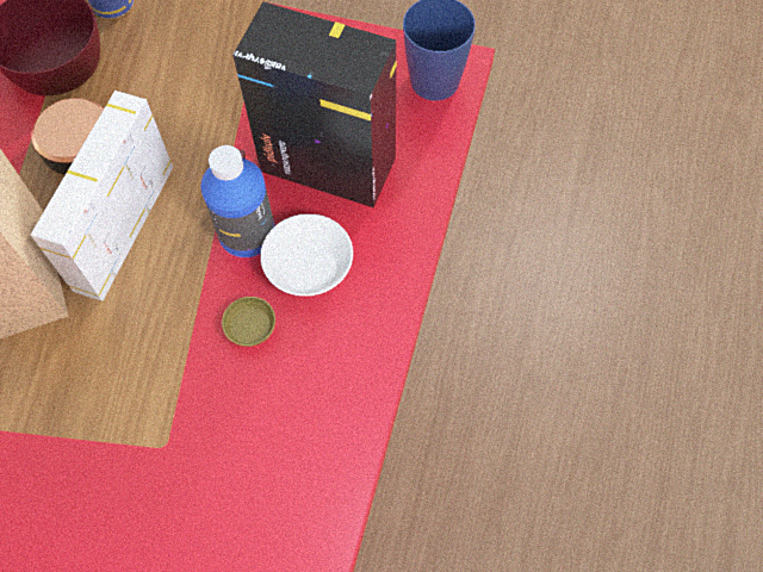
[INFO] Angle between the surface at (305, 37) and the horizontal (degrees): 0
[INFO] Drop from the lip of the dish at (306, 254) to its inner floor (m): 0.030
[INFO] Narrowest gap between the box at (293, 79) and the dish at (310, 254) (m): 0.045
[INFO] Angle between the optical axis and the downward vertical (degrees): 26
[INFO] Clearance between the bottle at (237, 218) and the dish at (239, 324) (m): 0.054
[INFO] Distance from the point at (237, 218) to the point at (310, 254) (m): 0.101
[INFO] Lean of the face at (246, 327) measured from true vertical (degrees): 90
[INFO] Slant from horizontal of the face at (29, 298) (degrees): 90
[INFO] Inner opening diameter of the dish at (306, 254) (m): 0.090
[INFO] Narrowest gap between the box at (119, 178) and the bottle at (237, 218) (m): 0.078
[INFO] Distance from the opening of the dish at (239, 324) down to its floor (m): 0.013
